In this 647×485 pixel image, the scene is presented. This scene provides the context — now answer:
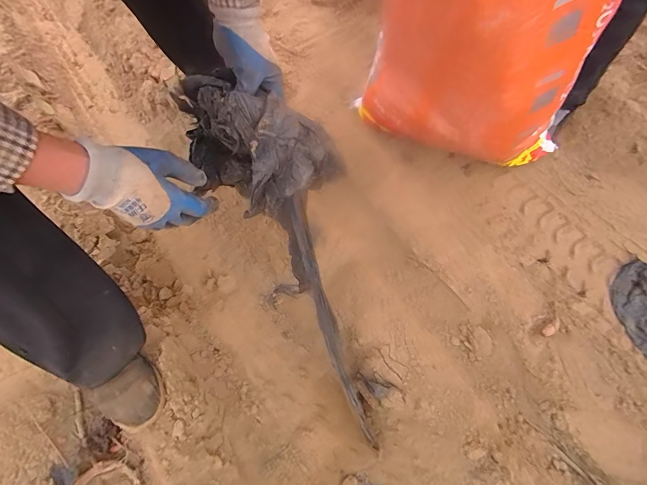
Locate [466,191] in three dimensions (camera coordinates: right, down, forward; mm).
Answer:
(365, -131, 895)

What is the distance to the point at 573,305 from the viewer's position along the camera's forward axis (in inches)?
30.09

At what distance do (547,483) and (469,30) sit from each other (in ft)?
2.439

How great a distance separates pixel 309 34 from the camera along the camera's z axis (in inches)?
44.85

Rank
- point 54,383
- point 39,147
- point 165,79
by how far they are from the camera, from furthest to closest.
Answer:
point 165,79, point 54,383, point 39,147

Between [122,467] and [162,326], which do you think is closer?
[122,467]

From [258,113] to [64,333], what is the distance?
42.7cm

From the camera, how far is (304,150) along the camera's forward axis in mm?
475

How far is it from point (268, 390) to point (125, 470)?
0.262 metres

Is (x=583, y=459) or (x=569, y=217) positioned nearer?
(x=583, y=459)

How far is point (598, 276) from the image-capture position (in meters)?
0.787

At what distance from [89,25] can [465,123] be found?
4.315ft

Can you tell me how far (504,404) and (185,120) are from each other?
37.49 inches

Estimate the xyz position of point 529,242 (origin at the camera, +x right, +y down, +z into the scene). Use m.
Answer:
(0.485, -0.001, 0.829)

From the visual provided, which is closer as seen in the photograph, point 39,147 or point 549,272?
point 39,147

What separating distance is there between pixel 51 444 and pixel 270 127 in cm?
61.0

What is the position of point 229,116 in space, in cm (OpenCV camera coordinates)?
(-11.8, -15.8, 43.9)

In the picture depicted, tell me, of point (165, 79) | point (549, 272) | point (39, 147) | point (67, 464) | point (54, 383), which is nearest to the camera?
point (39, 147)

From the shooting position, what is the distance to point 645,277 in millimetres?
769

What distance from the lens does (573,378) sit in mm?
649

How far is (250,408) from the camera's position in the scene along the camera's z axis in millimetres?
686

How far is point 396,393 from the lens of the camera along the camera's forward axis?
0.614 meters

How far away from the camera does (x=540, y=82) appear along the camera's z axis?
2.004 feet
